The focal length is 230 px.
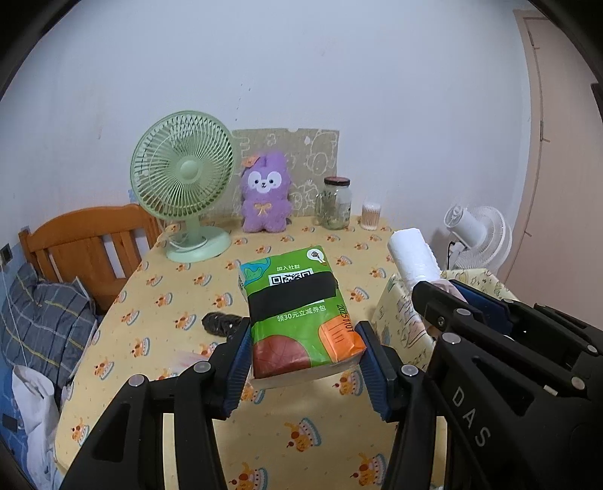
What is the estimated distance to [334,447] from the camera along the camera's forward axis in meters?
0.18

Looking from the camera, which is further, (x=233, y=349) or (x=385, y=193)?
(x=385, y=193)

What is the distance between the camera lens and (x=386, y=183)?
0.71 meters

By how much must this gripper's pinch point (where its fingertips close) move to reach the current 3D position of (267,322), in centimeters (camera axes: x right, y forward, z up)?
(-1.7, -2.7, 0.8)

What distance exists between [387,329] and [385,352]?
0.21 meters

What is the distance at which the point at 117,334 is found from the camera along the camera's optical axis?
0.28m

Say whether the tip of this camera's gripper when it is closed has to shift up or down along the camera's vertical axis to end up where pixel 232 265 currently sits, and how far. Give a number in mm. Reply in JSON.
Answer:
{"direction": "up", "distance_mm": 32}

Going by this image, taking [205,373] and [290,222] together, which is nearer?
[205,373]

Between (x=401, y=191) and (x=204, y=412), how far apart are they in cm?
82.9

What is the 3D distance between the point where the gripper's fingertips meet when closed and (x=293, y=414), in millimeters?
156

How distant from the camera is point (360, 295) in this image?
1.307 feet

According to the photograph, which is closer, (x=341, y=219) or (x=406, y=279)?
(x=406, y=279)

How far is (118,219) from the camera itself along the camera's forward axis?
0.58 metres

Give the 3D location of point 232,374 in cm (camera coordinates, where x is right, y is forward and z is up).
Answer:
(-2.6, 7.4, -4.0)

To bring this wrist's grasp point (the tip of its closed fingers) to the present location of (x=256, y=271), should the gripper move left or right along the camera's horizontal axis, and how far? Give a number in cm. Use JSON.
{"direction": "left", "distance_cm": 2.6}

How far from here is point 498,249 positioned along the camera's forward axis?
56.8 centimetres

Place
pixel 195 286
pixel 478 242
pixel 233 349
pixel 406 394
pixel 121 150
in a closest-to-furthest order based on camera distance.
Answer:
pixel 406 394 < pixel 233 349 < pixel 195 286 < pixel 121 150 < pixel 478 242

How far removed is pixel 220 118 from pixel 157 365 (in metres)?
0.62

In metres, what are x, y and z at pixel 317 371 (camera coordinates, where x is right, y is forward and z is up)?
(0.006, 0.094, -0.047)

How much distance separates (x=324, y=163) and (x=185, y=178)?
0.43 metres

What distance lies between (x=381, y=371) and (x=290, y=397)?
203 millimetres

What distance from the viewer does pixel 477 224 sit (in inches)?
25.04

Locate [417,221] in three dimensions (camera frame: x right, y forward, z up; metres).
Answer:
(0.433, 0.802, 0.161)

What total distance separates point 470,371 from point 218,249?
537mm

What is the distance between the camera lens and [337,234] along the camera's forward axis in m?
0.62

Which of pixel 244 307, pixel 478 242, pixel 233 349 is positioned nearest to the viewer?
pixel 233 349

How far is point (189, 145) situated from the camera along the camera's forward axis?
0.34 meters
